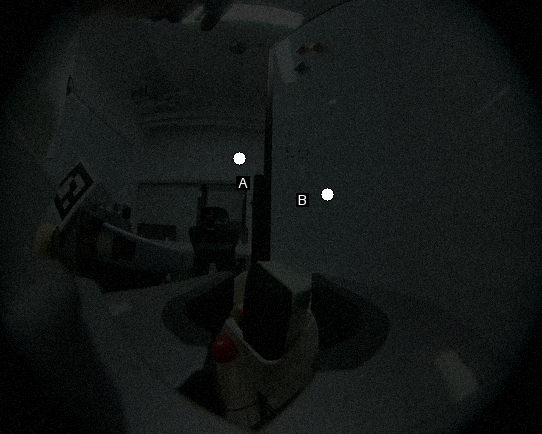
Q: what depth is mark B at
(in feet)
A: Approximately 0.5 feet
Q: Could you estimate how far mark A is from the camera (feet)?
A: Approximately 6.9 feet
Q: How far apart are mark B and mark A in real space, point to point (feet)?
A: Approximately 7.5 feet
